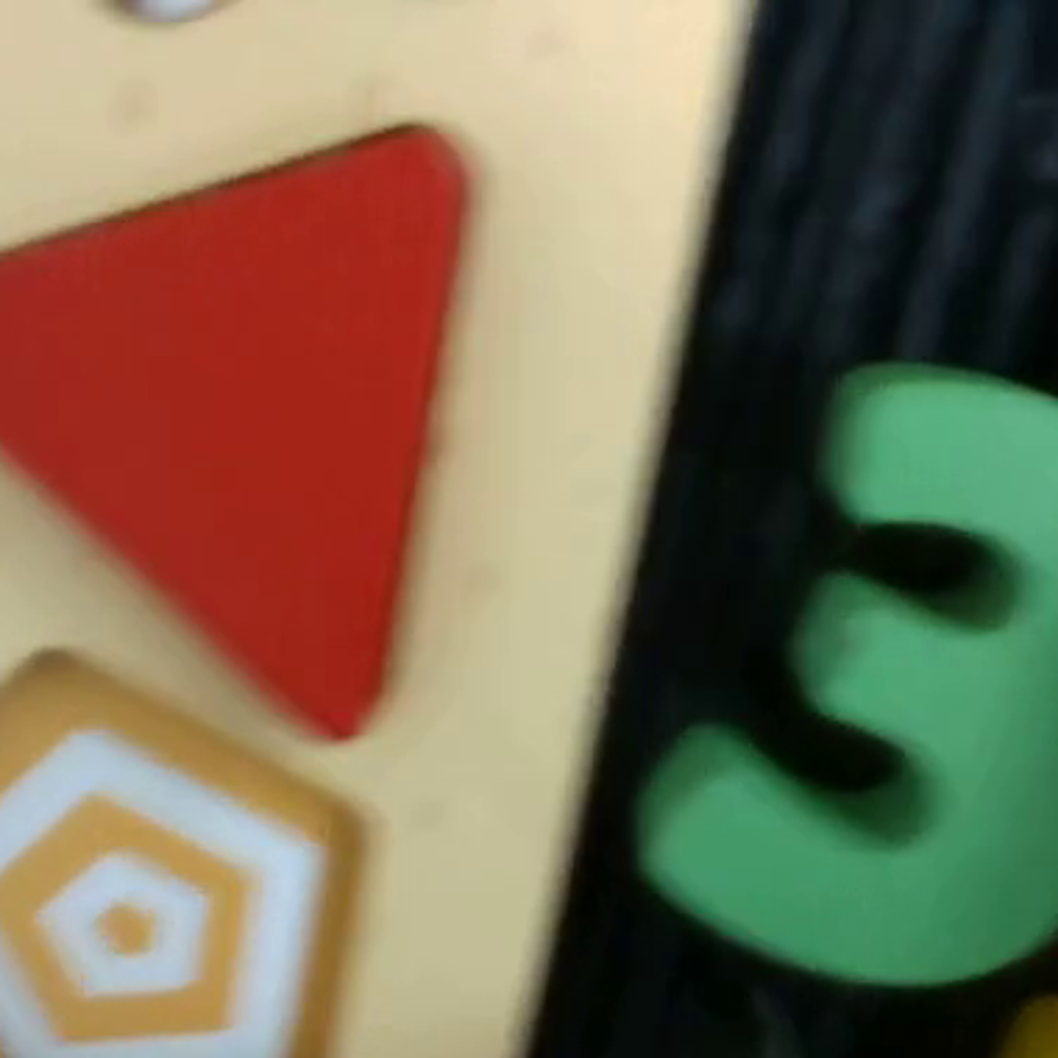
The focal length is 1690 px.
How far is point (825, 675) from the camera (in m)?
0.100
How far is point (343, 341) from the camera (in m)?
0.093
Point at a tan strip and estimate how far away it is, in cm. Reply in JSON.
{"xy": [558, 419], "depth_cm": 9.8}
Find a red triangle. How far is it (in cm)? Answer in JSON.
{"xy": [221, 388], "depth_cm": 9.4}
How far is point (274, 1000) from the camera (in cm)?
10.8
